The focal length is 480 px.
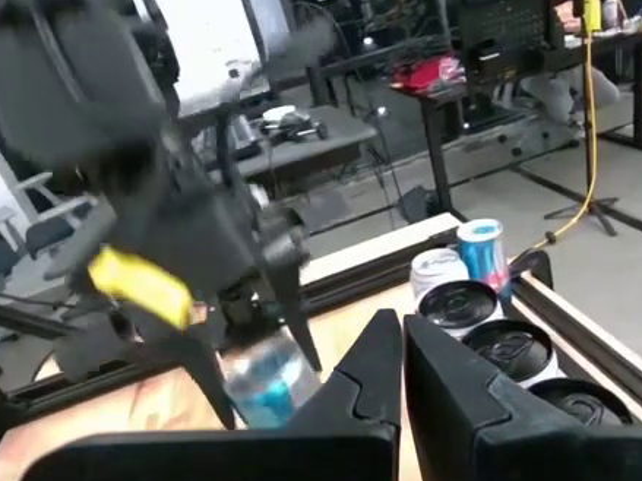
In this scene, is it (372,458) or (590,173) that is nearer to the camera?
(372,458)

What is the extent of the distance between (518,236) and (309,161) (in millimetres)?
1714

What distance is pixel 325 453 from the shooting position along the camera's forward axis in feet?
0.113

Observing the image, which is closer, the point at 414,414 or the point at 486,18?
the point at 414,414

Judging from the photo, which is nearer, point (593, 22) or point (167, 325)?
point (167, 325)

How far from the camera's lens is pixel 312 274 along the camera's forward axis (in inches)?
33.23

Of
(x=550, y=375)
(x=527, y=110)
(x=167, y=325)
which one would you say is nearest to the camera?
(x=550, y=375)

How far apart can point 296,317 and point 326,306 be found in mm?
443

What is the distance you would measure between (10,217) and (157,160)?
11.468 feet

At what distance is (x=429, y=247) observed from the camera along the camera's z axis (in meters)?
0.792

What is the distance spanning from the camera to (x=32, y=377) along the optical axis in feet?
2.551

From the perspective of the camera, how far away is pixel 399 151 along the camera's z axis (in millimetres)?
3729

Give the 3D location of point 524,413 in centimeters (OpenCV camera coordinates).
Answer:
(2.7, 2.3, 6.0)

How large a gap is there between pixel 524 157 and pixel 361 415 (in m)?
3.641

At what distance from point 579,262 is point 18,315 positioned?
208.9 cm

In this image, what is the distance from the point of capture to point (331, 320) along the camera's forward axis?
2.327 ft

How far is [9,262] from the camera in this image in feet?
9.476

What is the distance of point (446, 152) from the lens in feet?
12.112

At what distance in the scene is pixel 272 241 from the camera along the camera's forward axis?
0.961 feet

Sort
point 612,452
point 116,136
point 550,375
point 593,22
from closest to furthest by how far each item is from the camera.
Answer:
point 612,452 < point 116,136 < point 550,375 < point 593,22

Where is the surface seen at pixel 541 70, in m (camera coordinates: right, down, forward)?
(1.101, -0.847, 2.275)

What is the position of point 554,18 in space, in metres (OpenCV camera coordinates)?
(1.138, -1.084, 2.213)

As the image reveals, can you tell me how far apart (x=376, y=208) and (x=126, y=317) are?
2.995m
